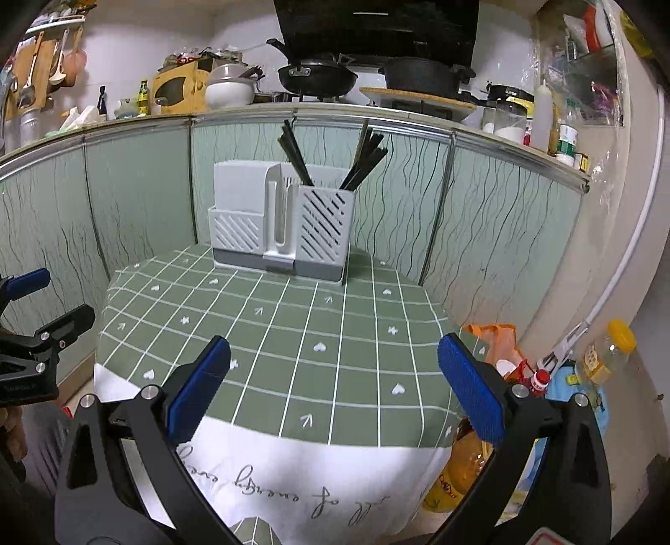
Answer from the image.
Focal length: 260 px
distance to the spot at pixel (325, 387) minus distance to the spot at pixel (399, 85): -18 inches
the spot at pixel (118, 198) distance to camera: 23 inches
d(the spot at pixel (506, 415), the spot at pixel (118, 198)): 37 inches
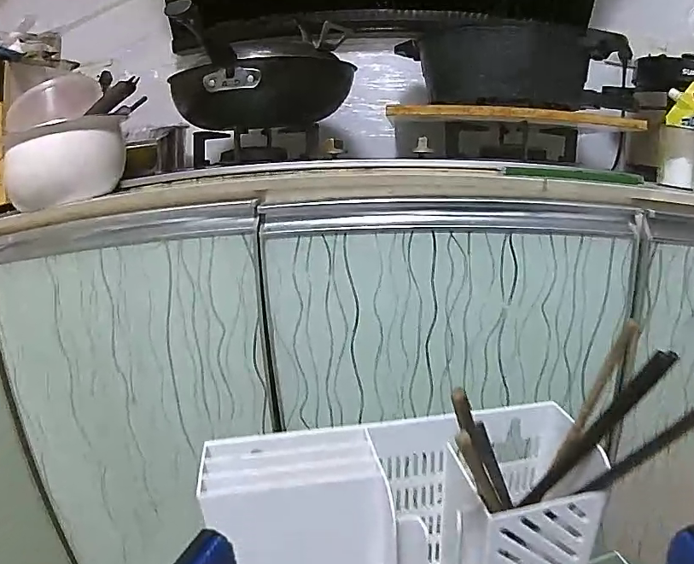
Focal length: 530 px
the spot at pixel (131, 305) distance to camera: 25 inches
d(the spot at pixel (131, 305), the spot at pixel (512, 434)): 20 inches
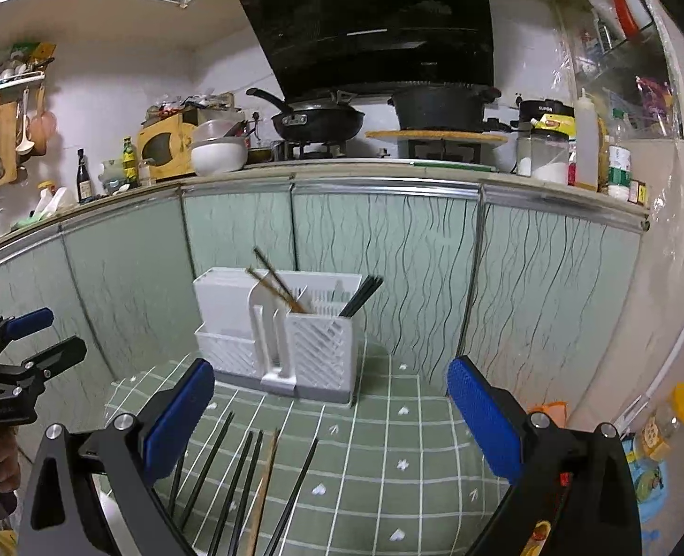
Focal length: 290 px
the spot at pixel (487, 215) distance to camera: 21 inches
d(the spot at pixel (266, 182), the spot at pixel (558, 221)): 28 inches
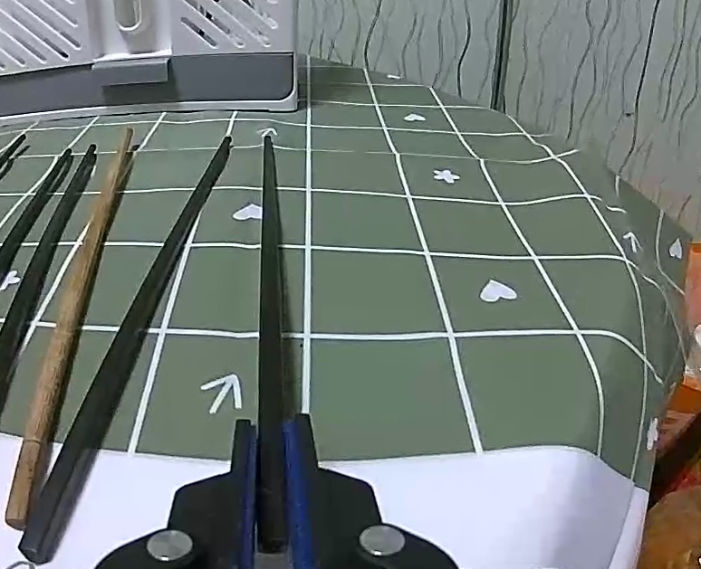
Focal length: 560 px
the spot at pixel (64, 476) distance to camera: 5 inches
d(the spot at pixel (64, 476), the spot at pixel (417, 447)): 4 inches
